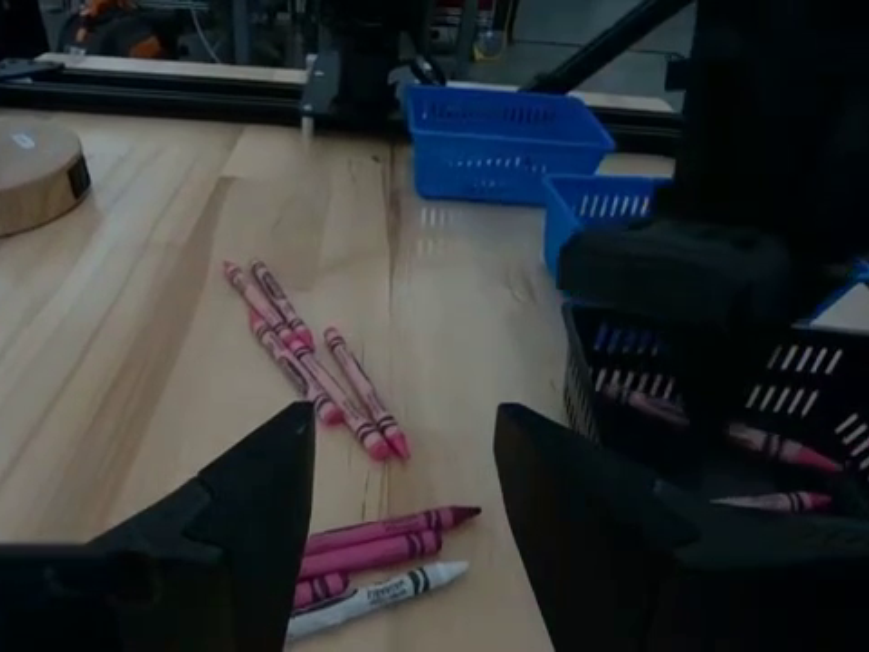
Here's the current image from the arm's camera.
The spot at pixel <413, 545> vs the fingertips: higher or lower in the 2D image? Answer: lower
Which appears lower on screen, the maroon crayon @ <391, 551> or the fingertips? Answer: the maroon crayon @ <391, 551>
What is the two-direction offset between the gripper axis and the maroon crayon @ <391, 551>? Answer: 0.1 inches to the right, 3.9 inches down
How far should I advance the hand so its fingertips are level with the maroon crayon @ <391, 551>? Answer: 3.3 inches
